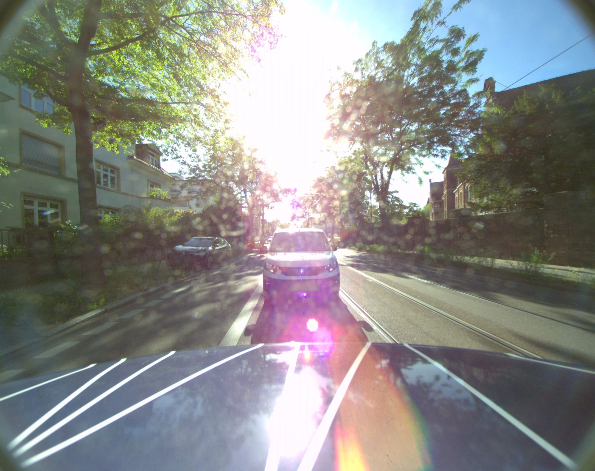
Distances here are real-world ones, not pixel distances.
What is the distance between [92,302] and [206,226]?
23.8m

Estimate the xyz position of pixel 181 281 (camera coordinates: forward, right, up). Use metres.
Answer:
(7.92, -4.43, -1.65)

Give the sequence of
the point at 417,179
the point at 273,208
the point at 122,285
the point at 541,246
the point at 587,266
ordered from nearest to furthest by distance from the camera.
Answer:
the point at 122,285 < the point at 587,266 < the point at 541,246 < the point at 417,179 < the point at 273,208

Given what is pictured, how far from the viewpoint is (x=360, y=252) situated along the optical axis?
19.3m

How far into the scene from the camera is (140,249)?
11646mm

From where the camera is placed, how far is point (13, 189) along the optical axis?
33.2 feet

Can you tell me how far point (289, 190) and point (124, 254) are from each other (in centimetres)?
2963

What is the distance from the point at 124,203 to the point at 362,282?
19.4 meters

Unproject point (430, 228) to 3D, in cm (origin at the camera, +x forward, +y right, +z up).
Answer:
(1538, 970, 71)

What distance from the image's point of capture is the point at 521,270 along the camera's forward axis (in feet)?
20.7

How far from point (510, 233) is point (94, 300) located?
15641 mm

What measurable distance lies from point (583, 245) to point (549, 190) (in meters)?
6.88

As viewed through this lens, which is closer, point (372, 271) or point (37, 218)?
point (372, 271)

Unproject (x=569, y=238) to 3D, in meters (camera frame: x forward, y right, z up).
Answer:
(7.69, 9.96, -0.04)

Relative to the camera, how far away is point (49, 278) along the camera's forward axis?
7.14 m

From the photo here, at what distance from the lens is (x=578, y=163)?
12.0m

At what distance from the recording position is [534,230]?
8861 millimetres

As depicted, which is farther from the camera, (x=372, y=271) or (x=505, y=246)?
(x=505, y=246)

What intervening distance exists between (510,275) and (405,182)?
13.4 meters

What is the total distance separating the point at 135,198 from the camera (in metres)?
18.0

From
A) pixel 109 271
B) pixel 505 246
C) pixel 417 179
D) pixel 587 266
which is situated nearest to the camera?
pixel 109 271

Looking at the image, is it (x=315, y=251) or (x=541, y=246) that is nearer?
(x=315, y=251)

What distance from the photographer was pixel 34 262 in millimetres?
6756
